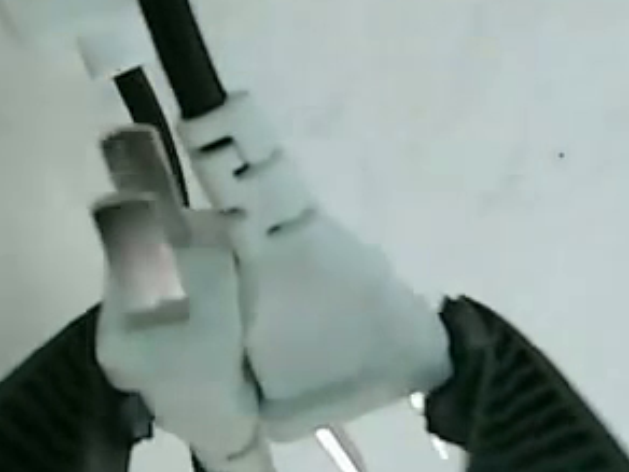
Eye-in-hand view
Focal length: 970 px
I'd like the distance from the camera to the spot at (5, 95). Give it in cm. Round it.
approximately 19cm
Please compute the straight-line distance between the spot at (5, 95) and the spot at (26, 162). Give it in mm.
approximately 15mm
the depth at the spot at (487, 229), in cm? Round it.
approximately 21cm
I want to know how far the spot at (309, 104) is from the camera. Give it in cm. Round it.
approximately 19cm
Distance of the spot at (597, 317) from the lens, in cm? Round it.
approximately 22cm
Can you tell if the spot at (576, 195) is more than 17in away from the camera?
no
